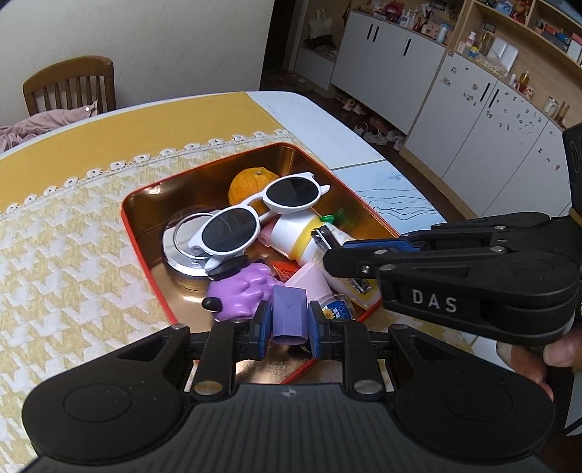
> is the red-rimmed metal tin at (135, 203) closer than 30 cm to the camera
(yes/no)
yes
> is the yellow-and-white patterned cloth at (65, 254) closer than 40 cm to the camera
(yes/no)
yes
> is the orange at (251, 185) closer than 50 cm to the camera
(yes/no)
yes
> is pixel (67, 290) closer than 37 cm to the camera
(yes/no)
yes
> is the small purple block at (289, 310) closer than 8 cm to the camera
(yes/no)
no
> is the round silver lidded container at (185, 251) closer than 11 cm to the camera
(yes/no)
no
